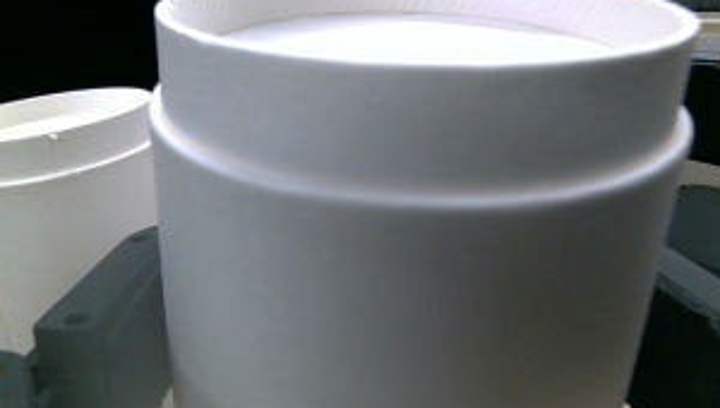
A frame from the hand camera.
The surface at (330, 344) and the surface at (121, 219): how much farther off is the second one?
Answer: About 8.5 cm.
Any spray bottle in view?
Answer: Nope.
